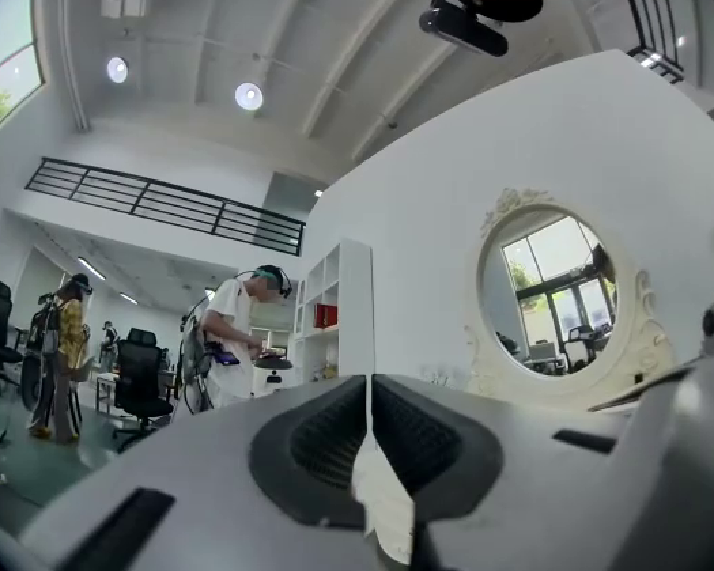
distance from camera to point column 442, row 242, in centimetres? Approximately 91.6cm
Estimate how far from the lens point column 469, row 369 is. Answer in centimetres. Approximately 68.7cm
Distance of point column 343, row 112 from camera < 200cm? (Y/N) N
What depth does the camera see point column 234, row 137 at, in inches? Approximately 142.6in
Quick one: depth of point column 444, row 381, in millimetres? Approximately 680mm
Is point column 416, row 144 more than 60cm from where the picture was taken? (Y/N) Y
